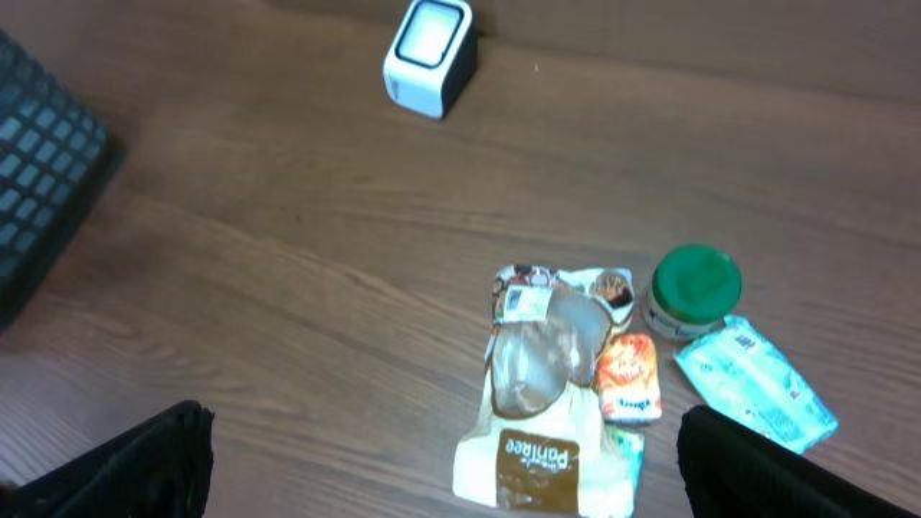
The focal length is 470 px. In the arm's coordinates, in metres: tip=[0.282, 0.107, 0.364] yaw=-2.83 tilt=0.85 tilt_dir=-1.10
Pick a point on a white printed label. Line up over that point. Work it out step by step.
White printed label: at (525, 297)
Spot straight below the gripper: (523, 453)
Error right in the image ≈ 0.008 m
Error up in the image ≈ 0.141 m
Image right, in the arm's axes = (cos(yaw), sin(yaw)) = (cos(-2.83), sin(-2.83)) = (-0.952, -0.307)
Image up, in the arm's axes = (-sin(yaw), cos(yaw)) = (0.307, -0.952)
Move = error right × image right + error up × image up = 0.008 × (-0.952, -0.307) + 0.141 × (0.307, -0.952) = (0.036, -0.137) m
New position = tip + move = (0.282, 0.107) + (0.036, -0.137) = (0.318, -0.030) m
Length of the move = √(0.036² + (-0.137)²) = 0.142 m
Already lined up (within 0.02 m)? 0.142 ≥ 0.02, so no
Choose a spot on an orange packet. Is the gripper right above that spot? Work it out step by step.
Orange packet: at (628, 364)
Spot straight below the gripper: (523, 453)
Error right in the image ≈ 0.095 m
Error up in the image ≈ 0.074 m
Image right, in the arm's axes = (cos(yaw), sin(yaw)) = (cos(-2.83), sin(-2.83)) = (-0.952, -0.307)
Image up, in the arm's axes = (-sin(yaw), cos(yaw)) = (0.307, -0.952)
Move = error right × image right + error up × image up = 0.095 × (-0.952, -0.307) + 0.074 × (0.307, -0.952) = (-0.068, -0.100) m
New position = tip + move = (0.282, 0.107) + (-0.068, -0.100) = (0.214, 0.007) m
Length of the move = √((-0.068)² + (-0.100)²) = 0.121 m
Lined up (within 0.02 m)? 0.121 ≥ 0.02, so no
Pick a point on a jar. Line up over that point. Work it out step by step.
Jar: at (692, 294)
Spot straight below the gripper: (523, 453)
Error right in the image ≈ 0.144 m
Error up in the image ≈ 0.120 m
Image right, in the arm's axes = (cos(yaw), sin(yaw)) = (cos(-2.83), sin(-2.83)) = (-0.952, -0.307)
Image up, in the arm's axes = (-sin(yaw), cos(yaw)) = (0.307, -0.952)
Move = error right × image right + error up × image up = 0.144 × (-0.952, -0.307) + 0.120 × (0.307, -0.952) = (-0.100, -0.158) m
New position = tip + move = (0.282, 0.107) + (-0.100, -0.158) = (0.182, -0.051) m
Length of the move = √((-0.100)² + (-0.158)²) = 0.187 m
Already lined up (within 0.02 m)? 0.187 ≥ 0.02, so no
